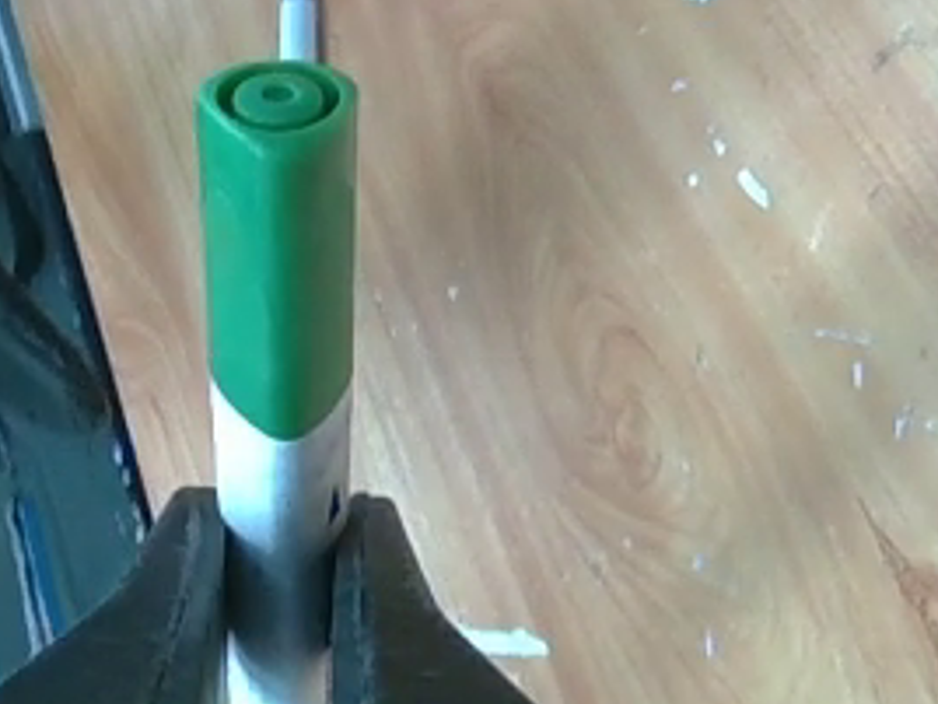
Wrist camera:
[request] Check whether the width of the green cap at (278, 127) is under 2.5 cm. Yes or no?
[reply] Yes
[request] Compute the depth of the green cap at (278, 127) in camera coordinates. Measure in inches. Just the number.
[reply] 3.8
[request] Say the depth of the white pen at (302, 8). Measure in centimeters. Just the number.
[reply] 33.9
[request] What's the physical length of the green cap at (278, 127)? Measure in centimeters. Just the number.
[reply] 3.1
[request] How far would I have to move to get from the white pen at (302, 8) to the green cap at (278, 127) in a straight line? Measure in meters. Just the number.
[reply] 0.251
